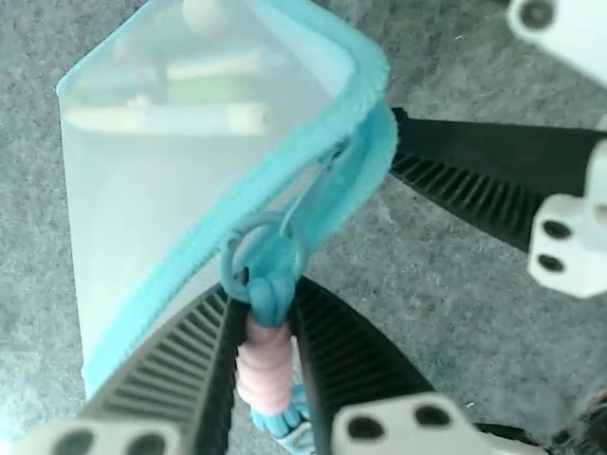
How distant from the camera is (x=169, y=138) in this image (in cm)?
24.9

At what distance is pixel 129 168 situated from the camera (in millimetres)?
256

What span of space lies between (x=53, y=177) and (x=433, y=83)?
0.785 feet

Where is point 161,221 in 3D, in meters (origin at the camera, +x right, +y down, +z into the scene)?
(-0.085, -0.007, 0.258)

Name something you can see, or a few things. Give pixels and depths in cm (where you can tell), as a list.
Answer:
- translucent pouch [160, 209]: 25.7 cm
- blue ring [264, 254]
- zip pull cord [264, 366]

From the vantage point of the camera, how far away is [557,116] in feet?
0.73

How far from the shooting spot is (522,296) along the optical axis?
0.24 metres

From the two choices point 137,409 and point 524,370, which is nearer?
point 137,409

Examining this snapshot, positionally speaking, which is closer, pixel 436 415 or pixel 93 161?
pixel 436 415

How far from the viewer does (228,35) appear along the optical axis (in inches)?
9.14

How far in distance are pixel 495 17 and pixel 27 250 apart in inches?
12.44

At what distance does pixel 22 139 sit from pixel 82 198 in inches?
2.20

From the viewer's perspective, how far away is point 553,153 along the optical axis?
0.09 metres

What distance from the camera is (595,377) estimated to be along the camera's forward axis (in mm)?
240

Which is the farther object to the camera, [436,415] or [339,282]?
[339,282]

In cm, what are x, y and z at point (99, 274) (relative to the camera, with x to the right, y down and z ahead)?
(-13.3, 2.8, 28.2)

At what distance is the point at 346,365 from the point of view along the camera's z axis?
89 mm

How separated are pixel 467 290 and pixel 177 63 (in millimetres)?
207
